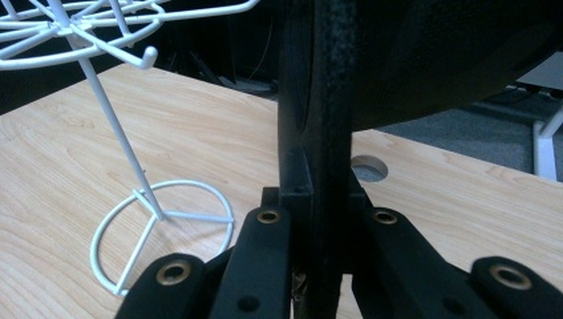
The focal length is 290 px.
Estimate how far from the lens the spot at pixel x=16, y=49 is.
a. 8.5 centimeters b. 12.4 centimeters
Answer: b.
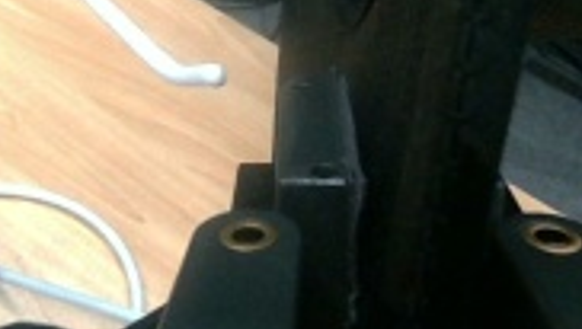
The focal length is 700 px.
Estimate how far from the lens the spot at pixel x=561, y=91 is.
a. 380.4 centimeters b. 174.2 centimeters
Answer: b.
